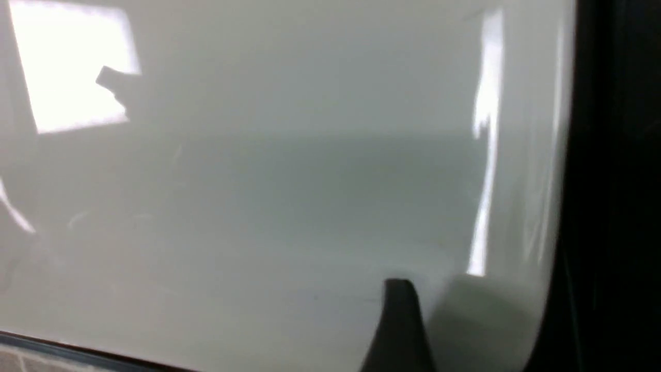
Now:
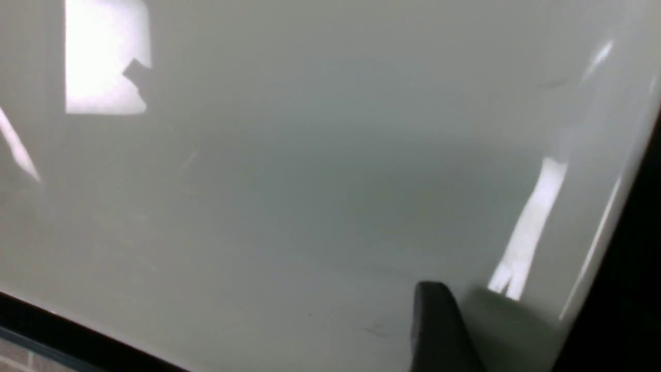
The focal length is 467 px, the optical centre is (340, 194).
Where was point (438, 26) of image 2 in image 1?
out of view
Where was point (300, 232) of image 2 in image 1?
[195, 183]
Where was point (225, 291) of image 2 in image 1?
[147, 250]
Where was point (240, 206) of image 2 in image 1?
[142, 168]
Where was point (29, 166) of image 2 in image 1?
out of view
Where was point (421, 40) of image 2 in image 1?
out of view
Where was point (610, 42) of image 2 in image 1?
out of view
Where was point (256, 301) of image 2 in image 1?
[174, 254]
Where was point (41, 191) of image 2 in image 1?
out of view
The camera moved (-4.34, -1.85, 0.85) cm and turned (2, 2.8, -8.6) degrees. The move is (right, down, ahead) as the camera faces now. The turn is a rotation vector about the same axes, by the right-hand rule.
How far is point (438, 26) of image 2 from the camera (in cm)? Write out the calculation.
Same point in image 1: out of view, so can't triangulate
Depth: about 12.4 cm
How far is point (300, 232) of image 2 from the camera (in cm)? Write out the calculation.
Same point in image 1: (195, 183)
Lens distortion: small
Corrected for the turn = (195, 183) rotated by (-2, -2.8, 8.6) degrees = (172, 176)
Disparity in x = 172 - 300 = -128 px
Pixels from centre = 172 - 340 = -168 px
Depth = (focal length * move right - pixels from centre * move ahead) / disparity = (467 * (-4.34) - (-168) * 0.85) / (-128) = (-2026.78 - (-142.8)) / (-128) = -1883.98 / (-128) = 14.7 cm
